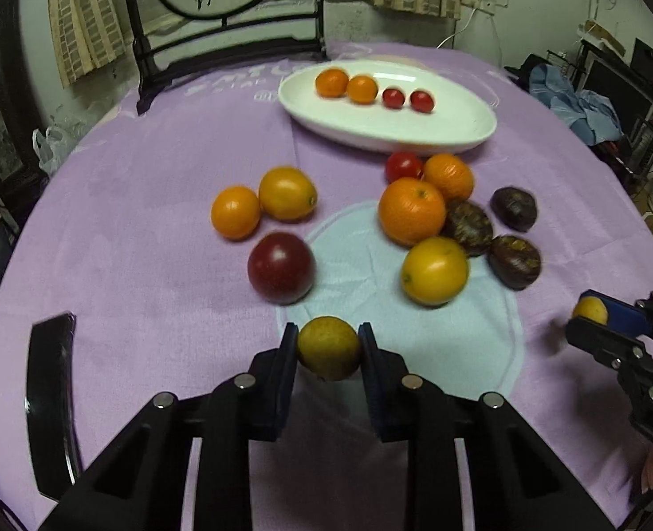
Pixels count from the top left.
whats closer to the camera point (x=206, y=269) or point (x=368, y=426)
Point (x=368, y=426)
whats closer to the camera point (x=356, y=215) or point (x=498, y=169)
Point (x=356, y=215)
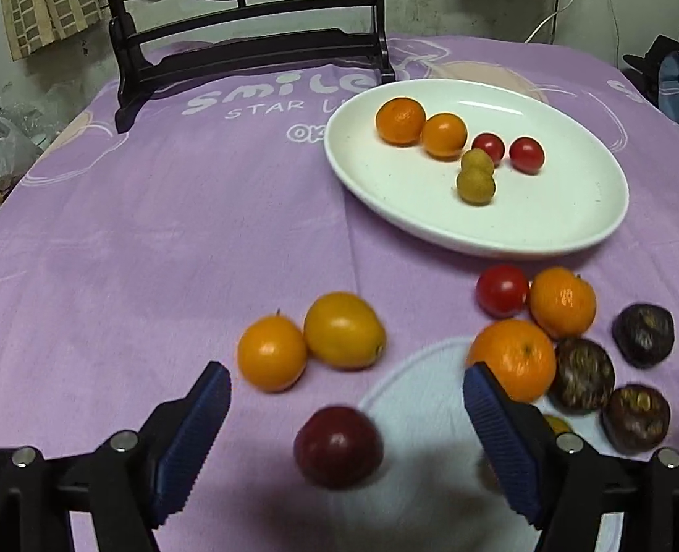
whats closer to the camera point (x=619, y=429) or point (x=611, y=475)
Point (x=611, y=475)
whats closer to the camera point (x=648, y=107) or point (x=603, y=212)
Point (x=603, y=212)
